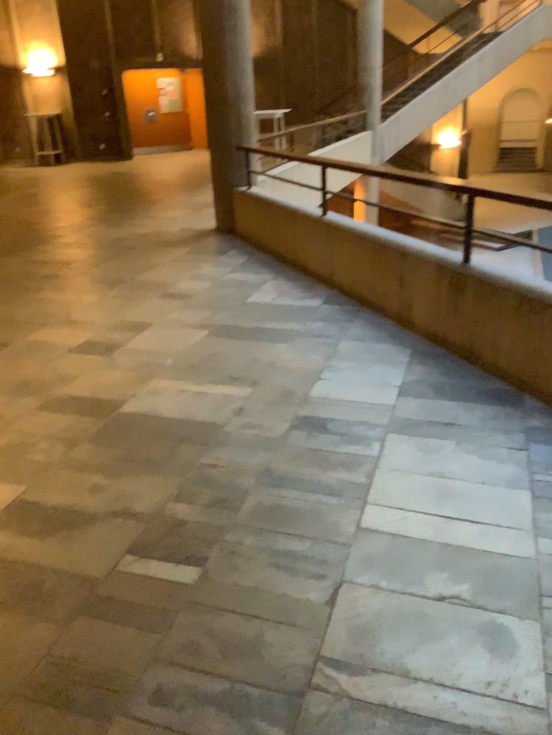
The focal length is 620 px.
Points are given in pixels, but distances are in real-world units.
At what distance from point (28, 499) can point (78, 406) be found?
79 centimetres

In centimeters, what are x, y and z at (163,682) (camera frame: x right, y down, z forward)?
(-31, 85, 168)

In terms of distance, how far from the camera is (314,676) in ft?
5.51

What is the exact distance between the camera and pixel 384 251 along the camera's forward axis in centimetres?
431

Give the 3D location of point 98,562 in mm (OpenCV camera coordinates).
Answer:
(-605, 669, 2121)

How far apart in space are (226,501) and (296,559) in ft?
1.38

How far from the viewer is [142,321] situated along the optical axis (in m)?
4.32

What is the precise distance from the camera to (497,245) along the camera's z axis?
344 cm

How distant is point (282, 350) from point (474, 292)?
116cm

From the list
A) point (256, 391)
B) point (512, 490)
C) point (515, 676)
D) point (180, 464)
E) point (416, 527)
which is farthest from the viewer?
point (256, 391)

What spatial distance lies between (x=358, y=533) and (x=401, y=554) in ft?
0.58

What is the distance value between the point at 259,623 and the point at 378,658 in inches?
14.2

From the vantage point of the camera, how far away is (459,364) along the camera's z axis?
3.48 meters

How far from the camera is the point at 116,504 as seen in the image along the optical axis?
241 centimetres

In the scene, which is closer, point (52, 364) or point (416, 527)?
point (416, 527)

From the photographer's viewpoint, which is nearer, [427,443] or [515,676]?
[515,676]

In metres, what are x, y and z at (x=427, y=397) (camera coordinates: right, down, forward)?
(0.77, 0.15, 3.12)

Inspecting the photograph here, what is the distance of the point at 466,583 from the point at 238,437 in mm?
1217

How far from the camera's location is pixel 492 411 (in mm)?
2967

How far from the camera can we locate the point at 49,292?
498cm

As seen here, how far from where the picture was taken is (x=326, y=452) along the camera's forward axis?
8.84 ft

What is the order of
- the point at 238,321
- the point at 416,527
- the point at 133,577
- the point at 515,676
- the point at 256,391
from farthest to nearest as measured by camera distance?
the point at 238,321 → the point at 256,391 → the point at 416,527 → the point at 133,577 → the point at 515,676

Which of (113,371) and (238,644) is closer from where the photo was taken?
(238,644)
